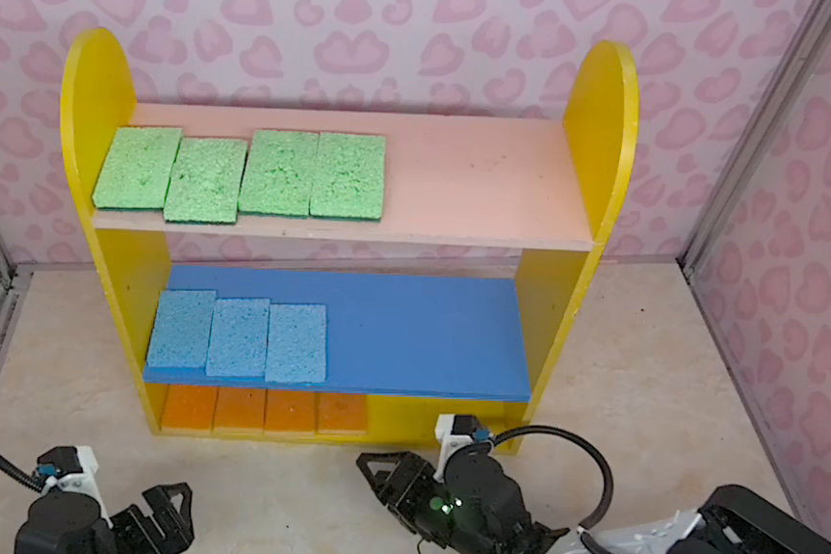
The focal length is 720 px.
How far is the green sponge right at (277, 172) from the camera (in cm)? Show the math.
Real size ≈ 7.5 cm
Edges: (240, 167), (314, 178)
Size in pixels = √((314 - 240)² + (178 - 167)²) = 75 px
Depth = focal length × real size / size in pixels = 720 × 7.5 / 75 = 72.0 cm
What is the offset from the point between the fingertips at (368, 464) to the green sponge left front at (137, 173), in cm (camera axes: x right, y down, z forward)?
-24.4, -32.3, -17.5
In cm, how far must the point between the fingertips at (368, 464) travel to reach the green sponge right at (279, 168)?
38.5
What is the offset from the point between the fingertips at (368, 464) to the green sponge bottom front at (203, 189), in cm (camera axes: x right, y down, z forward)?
-17.7, -30.6, -18.5
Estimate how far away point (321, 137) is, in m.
0.758
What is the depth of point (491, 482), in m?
0.697
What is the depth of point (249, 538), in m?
0.927
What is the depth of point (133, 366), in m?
0.895
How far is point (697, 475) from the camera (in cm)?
97.4
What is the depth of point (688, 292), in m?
1.217
